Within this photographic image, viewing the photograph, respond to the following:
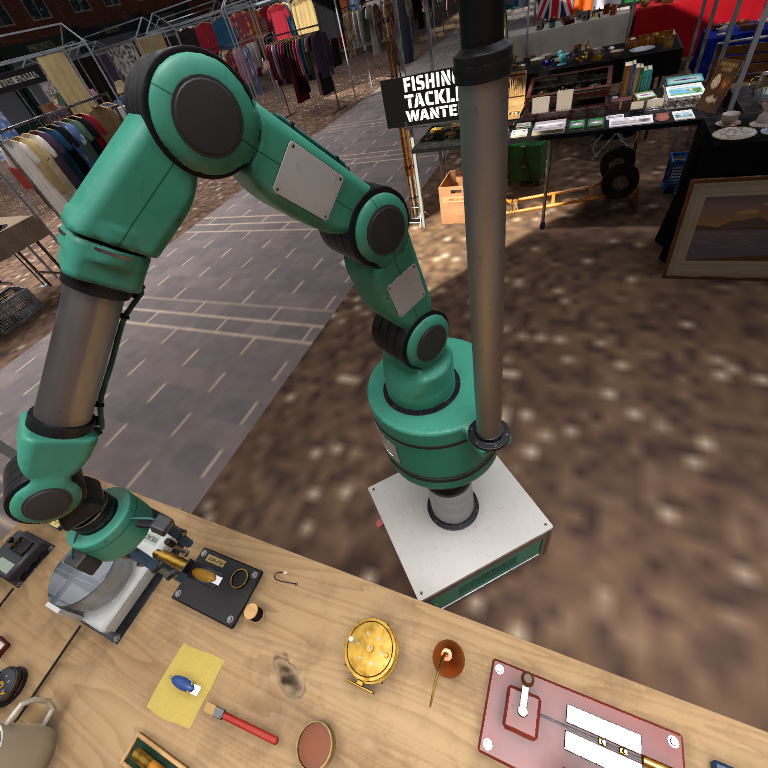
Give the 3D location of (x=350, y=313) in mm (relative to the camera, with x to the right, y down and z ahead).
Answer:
(-268, -564, 3077)

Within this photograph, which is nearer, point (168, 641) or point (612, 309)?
point (168, 641)

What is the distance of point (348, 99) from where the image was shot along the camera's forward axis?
29.767 ft

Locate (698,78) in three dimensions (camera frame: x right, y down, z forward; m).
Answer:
(2.273, -2.208, 2.782)

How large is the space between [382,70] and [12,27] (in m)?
21.113

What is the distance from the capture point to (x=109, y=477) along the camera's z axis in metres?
2.401

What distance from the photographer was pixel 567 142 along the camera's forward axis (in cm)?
455.8

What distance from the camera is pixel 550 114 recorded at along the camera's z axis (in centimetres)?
294.1

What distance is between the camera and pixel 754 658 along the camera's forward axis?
126.2cm

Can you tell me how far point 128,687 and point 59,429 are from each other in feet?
2.386

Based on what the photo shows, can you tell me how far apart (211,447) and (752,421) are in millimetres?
2871

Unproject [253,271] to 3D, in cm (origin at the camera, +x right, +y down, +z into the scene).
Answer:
(-133.6, -115.2, 394.1)

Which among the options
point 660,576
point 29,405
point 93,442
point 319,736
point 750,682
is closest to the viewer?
point 93,442

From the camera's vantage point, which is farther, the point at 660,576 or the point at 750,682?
the point at 660,576

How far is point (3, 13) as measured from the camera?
59.677 ft

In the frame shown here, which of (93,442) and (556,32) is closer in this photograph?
(93,442)

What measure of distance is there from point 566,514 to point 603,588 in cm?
30.3

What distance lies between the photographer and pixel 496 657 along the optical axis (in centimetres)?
74.5

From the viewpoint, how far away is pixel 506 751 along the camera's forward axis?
0.646 meters

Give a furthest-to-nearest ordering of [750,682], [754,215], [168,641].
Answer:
[754,215] → [750,682] → [168,641]

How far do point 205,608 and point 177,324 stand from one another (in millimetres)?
3184

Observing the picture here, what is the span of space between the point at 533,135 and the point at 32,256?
707.1 centimetres

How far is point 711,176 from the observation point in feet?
7.335
